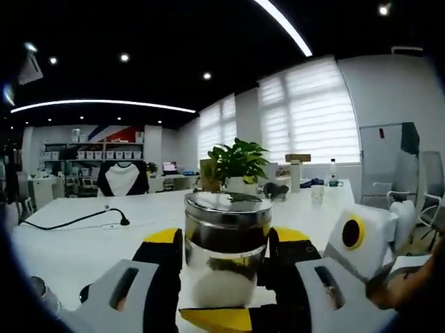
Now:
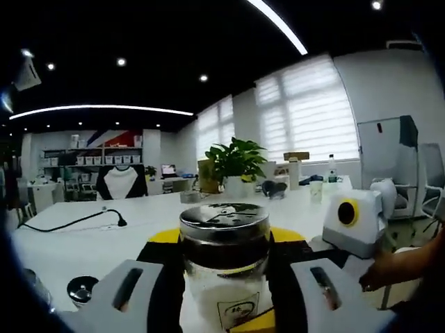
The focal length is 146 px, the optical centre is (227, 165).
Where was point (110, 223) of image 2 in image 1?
[113, 221]
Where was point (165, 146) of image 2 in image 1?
[166, 142]
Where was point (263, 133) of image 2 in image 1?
[264, 133]
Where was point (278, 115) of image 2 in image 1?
[280, 116]
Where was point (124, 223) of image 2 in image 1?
[127, 223]
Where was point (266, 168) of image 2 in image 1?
[268, 170]
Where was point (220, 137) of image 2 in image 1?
[222, 135]
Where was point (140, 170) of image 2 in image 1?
[142, 166]
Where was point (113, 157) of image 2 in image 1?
[114, 152]
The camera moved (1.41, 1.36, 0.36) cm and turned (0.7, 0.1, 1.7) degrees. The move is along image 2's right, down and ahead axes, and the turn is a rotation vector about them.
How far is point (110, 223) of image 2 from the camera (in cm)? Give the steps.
In image 1: (113, 221)
Lens distortion: too large to triangulate
Estimated depth ~ 37.4 cm
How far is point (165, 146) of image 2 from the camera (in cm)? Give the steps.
In image 1: (166, 142)
Lens distortion: too large to triangulate
Estimated depth ~ 500.3 cm
